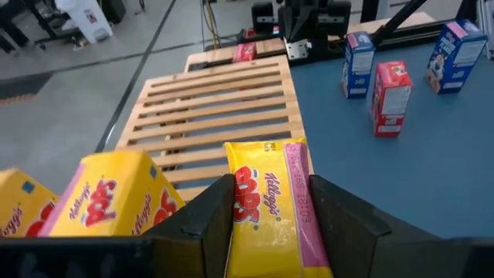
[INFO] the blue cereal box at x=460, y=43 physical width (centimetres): 7.9
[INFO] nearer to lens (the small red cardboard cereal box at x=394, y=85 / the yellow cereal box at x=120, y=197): yellow cereal box
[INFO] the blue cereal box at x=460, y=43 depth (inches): 17.3
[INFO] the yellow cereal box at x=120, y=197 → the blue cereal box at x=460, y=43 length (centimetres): 57.8
